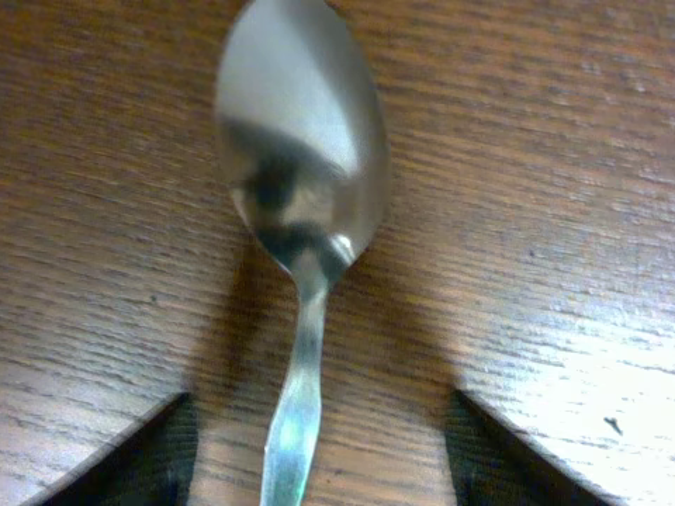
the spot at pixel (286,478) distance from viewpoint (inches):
4
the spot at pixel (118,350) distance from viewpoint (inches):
4
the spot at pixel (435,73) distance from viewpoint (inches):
3
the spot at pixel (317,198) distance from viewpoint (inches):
3
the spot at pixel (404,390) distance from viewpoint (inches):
4
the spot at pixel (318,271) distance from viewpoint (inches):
3
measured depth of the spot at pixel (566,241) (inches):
3
